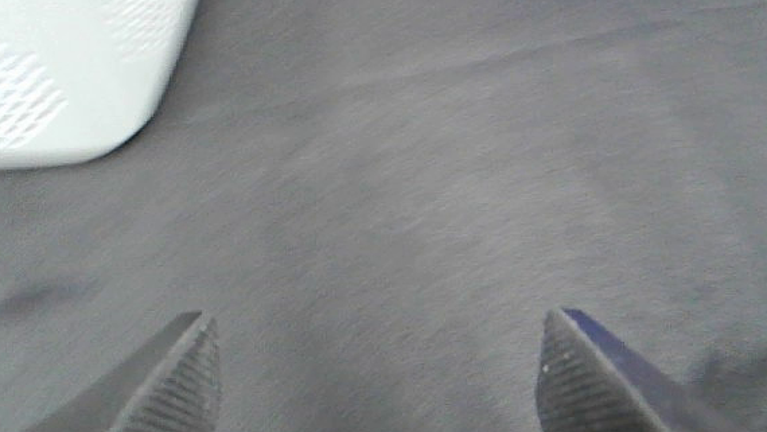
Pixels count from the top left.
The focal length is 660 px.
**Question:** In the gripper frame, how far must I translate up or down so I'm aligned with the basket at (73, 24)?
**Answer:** 2.8 centimetres up

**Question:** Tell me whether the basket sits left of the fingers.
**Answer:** yes

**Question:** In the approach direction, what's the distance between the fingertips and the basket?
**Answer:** 24.0 centimetres

